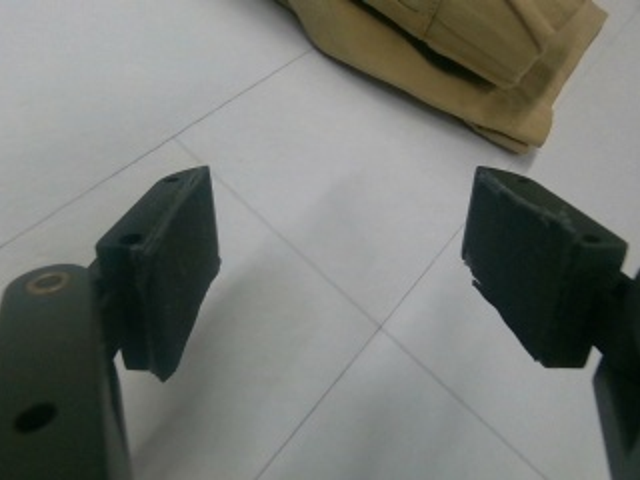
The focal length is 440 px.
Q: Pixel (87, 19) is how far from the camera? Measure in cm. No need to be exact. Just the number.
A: 16
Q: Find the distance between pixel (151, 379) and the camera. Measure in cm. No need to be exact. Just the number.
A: 11
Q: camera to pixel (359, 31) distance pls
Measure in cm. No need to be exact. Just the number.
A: 18
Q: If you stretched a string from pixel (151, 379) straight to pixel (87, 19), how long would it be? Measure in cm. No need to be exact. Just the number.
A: 14
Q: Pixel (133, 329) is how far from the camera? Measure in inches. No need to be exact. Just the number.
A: 3
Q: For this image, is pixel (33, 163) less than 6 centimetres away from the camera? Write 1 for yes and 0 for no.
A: 0
